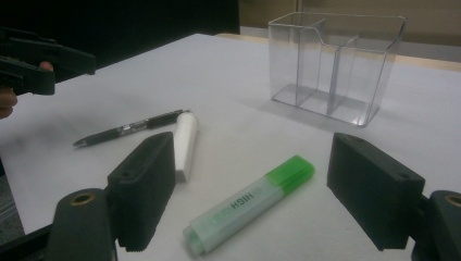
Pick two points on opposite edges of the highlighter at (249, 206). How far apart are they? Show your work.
Actual span ≈ 2.2 cm
Endpoints: (239, 192), (257, 216)
Span in pixels = √((257 - 239)² + (216 - 192)²) = 30 px
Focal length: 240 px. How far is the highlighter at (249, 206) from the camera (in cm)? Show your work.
Distance from the camera = focal length · actual span / span in pixels = 240 · 2.2 / 30 = 17.6 cm
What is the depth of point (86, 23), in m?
0.572
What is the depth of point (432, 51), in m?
1.359
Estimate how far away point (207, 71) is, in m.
0.443
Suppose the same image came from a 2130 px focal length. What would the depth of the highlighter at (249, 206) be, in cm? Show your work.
Distance from the camera = focal length · actual span / span in pixels = 2130 · 2.2 / 30 = 156.2 cm
